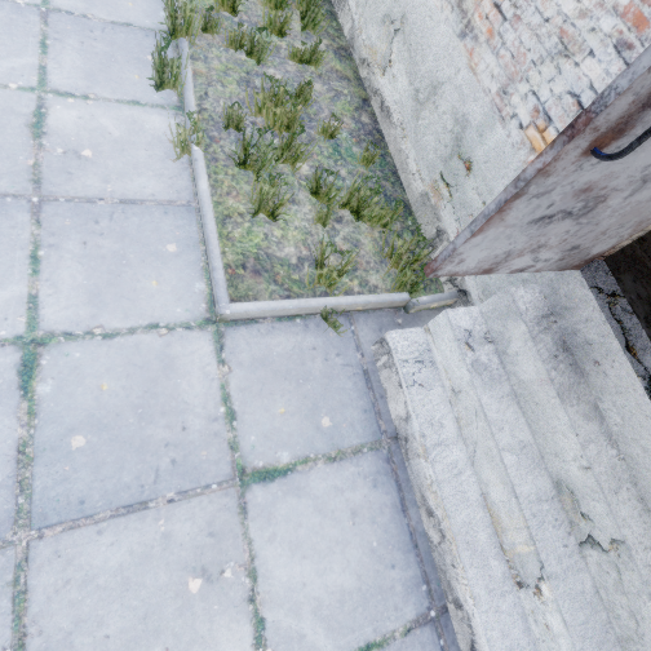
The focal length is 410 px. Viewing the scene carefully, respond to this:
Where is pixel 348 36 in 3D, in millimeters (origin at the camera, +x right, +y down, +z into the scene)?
(282, -3518, 4780)

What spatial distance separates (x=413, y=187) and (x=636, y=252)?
194cm

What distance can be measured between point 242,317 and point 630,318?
2.48 meters

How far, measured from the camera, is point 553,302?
104 inches

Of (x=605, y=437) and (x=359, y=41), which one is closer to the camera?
(x=605, y=437)

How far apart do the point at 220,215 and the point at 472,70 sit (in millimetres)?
2283

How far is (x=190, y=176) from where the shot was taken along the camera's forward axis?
10.7 feet

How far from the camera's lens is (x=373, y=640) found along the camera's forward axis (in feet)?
7.88

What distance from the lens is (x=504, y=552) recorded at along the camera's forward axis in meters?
2.51

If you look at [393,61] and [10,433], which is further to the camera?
[393,61]

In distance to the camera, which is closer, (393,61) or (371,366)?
(371,366)

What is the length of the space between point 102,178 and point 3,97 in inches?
35.9

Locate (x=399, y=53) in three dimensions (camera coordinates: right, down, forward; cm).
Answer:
(74, -271, 388)

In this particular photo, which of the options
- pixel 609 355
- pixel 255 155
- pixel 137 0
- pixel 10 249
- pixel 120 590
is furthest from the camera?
pixel 137 0

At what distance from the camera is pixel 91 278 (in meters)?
2.69

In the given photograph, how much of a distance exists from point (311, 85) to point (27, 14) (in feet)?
7.78

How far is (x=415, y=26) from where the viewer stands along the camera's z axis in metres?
3.63

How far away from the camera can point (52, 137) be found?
3.00m

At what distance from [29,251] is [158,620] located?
218 centimetres

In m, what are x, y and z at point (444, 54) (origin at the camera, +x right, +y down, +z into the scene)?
(1.02, -2.32, 3.31)

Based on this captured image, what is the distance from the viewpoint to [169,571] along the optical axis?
2238mm

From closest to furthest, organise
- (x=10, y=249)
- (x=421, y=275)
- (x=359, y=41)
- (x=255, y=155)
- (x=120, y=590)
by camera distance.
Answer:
(x=120, y=590) < (x=10, y=249) < (x=421, y=275) < (x=255, y=155) < (x=359, y=41)

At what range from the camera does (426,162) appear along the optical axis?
368 centimetres
